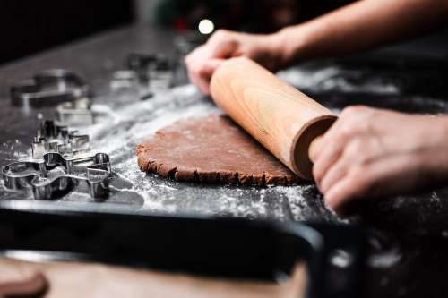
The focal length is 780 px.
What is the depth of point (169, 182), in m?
0.850
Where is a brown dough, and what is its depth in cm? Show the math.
Pixel: (211, 155)
Opposite edges: (140, 144), (297, 178)
Size in pixels = sqrt((297 - 140)^2 + (178 - 144)^2) = 161 px
Real size ≈ 18.2 cm
Distance from the camera = focal length * real size / size in pixels = 780 * 18.2 / 161 = 88.2 cm
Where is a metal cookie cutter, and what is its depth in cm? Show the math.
Pixel: (49, 89)
Opposite edges: (11, 95), (86, 84)
Size in pixels = sqrt((86 - 11)^2 + (95 - 84)^2) = 76 px
Real size ≈ 11.3 cm
Distance from the camera = focal length * real size / size in pixels = 780 * 11.3 / 76 = 116.0 cm
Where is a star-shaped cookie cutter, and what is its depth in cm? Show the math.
Pixel: (58, 140)
Opposite edges: (35, 137), (90, 144)
Size in pixels = sqrt((90 - 35)^2 + (144 - 137)^2) = 55 px
Real size ≈ 6.5 cm
Distance from the camera = focal length * real size / size in pixels = 780 * 6.5 / 55 = 92.2 cm
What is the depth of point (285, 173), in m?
0.850
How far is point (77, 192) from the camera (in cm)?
82.5
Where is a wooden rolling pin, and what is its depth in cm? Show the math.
Pixel: (271, 112)
Opposite edges: (219, 67), (312, 147)
Size in pixels = sqrt((312 - 219)^2 + (147 - 67)^2) = 123 px
Real size ≈ 13.7 cm
Distance from the camera = focal length * real size / size in pixels = 780 * 13.7 / 123 = 86.9 cm
